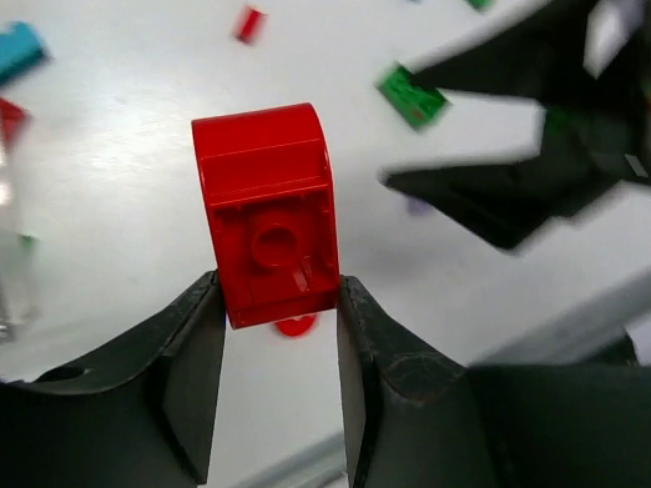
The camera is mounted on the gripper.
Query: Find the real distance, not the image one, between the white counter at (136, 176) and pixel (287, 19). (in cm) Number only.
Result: 20.5
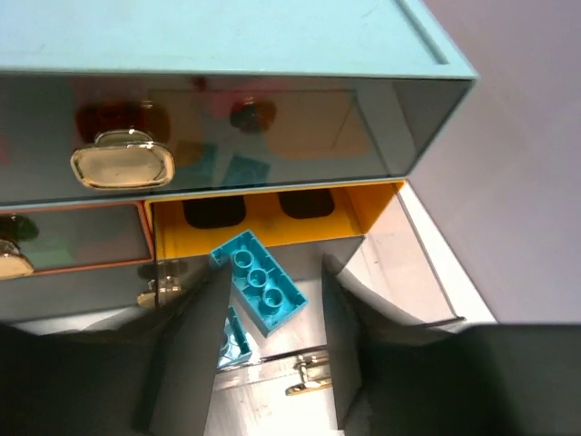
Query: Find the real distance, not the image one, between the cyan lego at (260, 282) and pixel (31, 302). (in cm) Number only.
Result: 17.1
